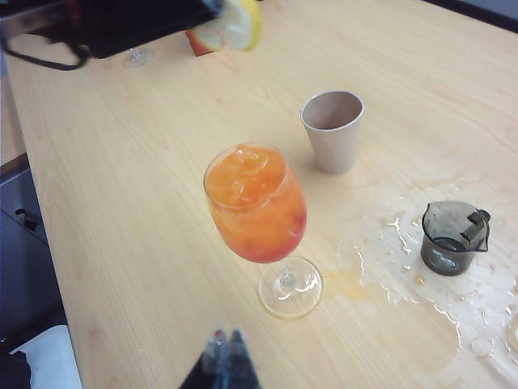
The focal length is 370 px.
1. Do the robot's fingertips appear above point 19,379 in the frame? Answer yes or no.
yes
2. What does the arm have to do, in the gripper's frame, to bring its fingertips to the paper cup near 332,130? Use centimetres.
8.2 cm right / 8.1 cm down / 34.6 cm forward
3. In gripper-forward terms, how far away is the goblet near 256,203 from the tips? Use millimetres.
150 mm
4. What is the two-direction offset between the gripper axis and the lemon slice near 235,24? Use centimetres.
1.2 cm left / 5.1 cm up
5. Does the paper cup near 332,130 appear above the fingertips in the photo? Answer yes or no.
yes
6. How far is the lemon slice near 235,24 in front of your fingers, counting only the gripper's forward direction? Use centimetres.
18.7 cm
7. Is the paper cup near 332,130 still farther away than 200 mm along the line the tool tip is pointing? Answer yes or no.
yes
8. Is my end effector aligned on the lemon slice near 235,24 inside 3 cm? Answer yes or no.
no
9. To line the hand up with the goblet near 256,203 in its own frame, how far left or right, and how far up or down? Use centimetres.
0.1 cm right / 5.7 cm down
